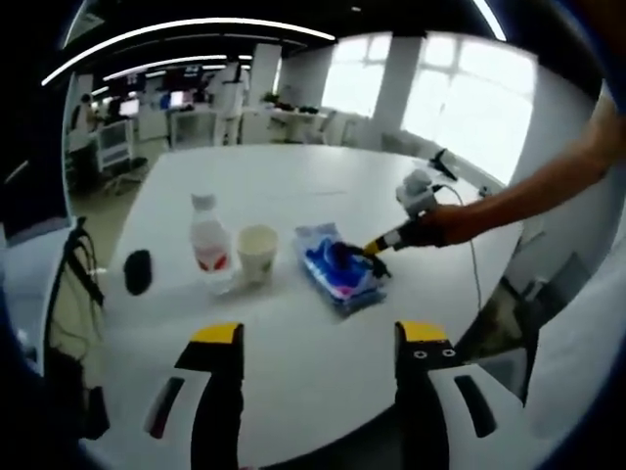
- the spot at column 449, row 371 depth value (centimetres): 5.7
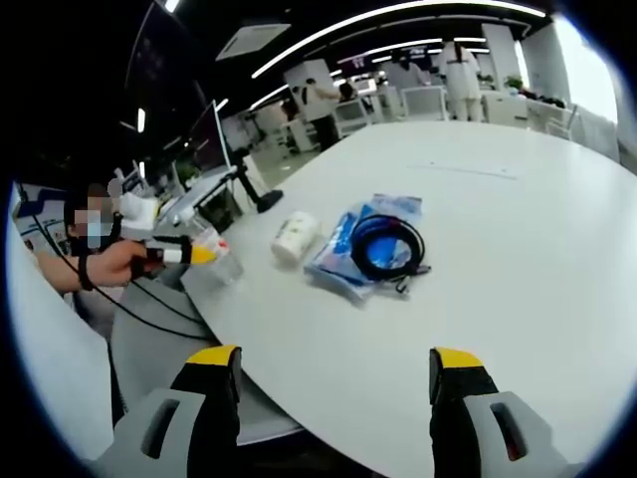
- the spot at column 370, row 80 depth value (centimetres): 268.4
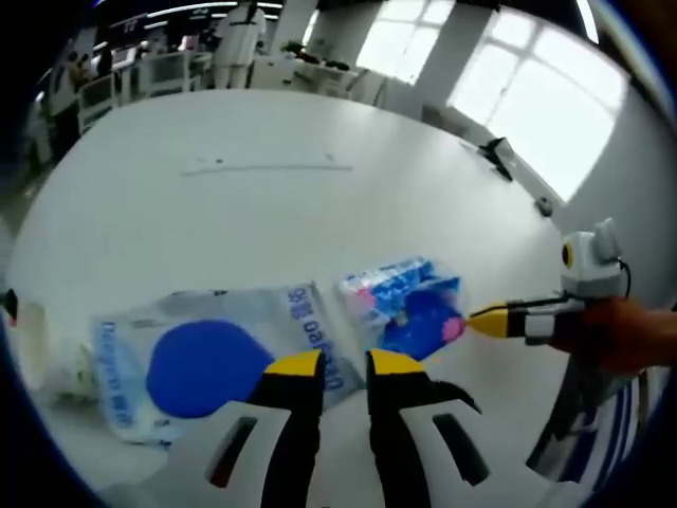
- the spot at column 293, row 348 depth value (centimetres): 16.2
